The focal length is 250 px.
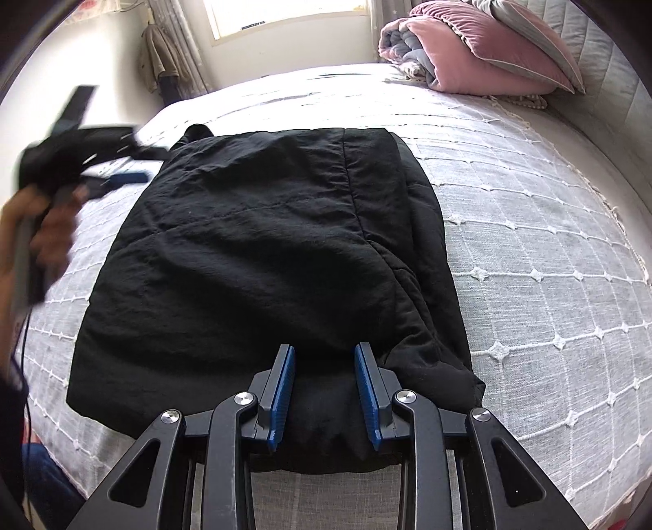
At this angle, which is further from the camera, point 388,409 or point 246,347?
point 246,347

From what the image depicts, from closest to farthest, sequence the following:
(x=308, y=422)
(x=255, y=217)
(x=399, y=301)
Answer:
1. (x=308, y=422)
2. (x=399, y=301)
3. (x=255, y=217)

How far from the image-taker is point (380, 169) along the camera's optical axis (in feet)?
0.53

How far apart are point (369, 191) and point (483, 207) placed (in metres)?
0.18

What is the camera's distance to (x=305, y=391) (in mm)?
111

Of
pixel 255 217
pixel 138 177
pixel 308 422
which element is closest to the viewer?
pixel 308 422

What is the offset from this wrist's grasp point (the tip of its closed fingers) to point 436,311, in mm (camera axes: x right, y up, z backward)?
(59, 23, 0)

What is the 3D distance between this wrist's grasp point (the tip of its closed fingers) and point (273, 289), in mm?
46

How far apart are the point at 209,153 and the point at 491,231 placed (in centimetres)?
29.9

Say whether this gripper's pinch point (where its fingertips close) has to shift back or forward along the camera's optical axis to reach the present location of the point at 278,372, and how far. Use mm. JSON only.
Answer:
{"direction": "back", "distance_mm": 34}

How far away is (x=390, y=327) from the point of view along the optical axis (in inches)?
4.53

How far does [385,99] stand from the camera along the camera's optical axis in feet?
1.60

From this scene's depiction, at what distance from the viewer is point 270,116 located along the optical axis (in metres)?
0.51

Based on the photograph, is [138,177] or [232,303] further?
[138,177]

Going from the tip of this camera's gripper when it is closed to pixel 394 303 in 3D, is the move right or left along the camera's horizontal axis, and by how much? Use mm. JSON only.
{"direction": "right", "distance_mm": 32}

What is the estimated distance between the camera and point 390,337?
0.376ft

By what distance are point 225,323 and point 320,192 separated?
10.0 cm

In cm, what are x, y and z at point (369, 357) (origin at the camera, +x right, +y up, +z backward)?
(1.8, -3.0, -10.3)

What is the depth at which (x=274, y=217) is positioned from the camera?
14.7 cm

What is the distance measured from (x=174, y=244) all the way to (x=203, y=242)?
0.03 metres

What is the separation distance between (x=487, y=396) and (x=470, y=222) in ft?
0.58

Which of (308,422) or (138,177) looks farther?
(138,177)

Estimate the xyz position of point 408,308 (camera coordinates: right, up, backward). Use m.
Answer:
(0.040, -0.010, -0.118)

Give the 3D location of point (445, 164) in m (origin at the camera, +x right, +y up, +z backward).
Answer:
(0.168, 0.175, -0.298)

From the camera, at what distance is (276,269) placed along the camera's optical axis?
0.13 meters

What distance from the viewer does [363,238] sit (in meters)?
0.14

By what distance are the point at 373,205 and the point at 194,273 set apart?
0.12 m
